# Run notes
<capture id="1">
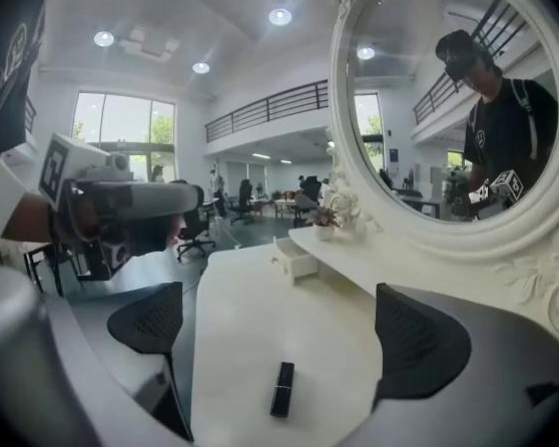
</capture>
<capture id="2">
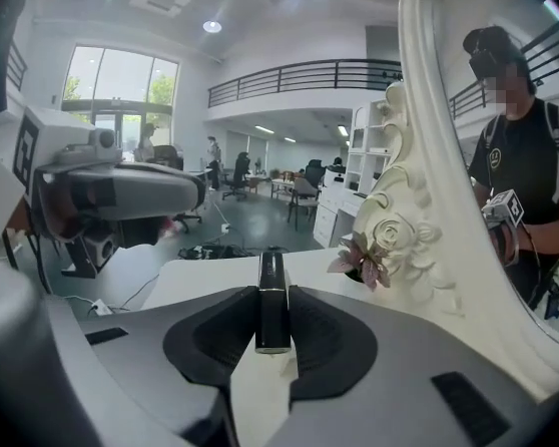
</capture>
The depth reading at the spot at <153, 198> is 0.08 metres.
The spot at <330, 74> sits 2.44 metres from the camera.
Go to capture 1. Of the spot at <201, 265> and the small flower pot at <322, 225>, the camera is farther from the spot at <201, 265>.
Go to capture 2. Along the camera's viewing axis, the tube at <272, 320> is 0.10 metres out.
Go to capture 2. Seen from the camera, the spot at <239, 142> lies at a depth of 4.60 metres.
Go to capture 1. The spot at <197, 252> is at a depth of 2.32 metres.
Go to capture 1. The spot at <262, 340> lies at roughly 0.23 metres from the camera.
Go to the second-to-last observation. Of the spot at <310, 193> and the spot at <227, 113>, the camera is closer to the spot at <310, 193>.
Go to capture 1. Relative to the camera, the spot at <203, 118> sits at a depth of 4.44 metres.
